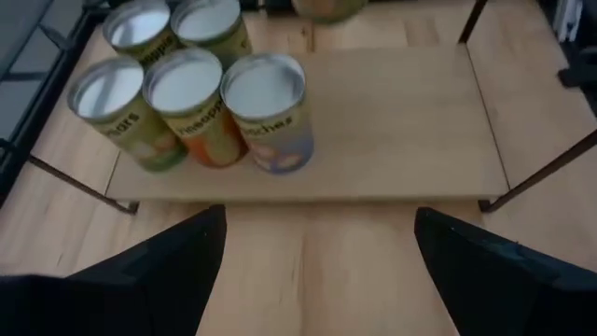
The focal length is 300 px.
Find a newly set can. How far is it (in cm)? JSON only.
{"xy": [181, 93], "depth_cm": 24.3}
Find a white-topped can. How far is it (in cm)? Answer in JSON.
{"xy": [208, 26], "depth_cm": 27.8}
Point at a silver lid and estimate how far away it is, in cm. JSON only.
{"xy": [262, 90], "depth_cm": 23.5}
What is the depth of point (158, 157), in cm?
29.7
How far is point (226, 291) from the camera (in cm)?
30.3
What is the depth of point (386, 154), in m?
0.305
